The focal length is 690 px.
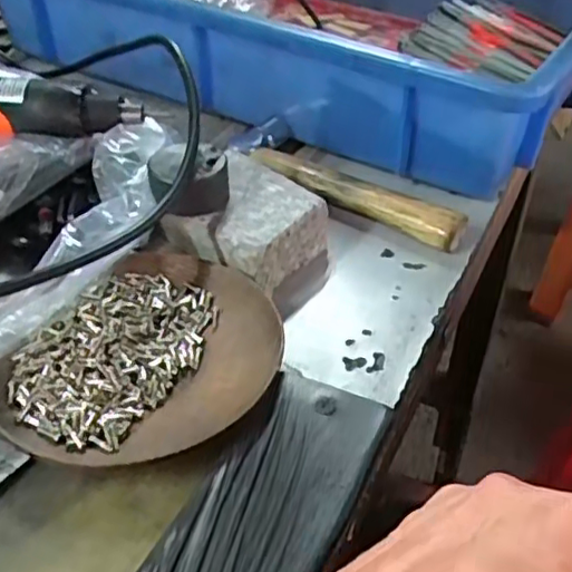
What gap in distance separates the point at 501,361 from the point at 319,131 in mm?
933

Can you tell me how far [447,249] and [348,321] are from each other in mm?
77

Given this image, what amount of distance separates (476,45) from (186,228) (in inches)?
11.00

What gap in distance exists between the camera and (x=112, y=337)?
280 mm

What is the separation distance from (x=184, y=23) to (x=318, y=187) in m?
0.138

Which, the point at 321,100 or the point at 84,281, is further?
the point at 321,100

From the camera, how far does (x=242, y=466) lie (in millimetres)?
241

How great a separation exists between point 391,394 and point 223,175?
0.135 meters

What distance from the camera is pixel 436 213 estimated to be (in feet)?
1.167

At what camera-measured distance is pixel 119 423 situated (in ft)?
0.834

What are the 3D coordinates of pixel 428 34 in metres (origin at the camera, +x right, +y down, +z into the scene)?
(0.105, -0.186, 0.498)

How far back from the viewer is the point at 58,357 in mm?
273

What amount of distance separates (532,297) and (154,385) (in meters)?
1.238

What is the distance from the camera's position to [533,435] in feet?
4.409

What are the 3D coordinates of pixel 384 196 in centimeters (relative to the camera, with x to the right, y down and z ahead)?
(5.3, -4.8, 36.8)

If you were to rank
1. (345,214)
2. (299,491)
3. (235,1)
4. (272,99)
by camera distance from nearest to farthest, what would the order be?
(299,491)
(345,214)
(272,99)
(235,1)

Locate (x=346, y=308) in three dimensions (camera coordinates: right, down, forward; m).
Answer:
(0.029, 0.011, 0.324)

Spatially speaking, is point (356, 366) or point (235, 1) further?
point (235, 1)

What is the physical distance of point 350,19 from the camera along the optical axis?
24.98 inches

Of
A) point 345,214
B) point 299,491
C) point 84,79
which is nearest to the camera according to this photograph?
point 299,491

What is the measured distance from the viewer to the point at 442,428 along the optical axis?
853 millimetres

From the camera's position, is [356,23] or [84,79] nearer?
[84,79]

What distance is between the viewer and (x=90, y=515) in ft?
0.781
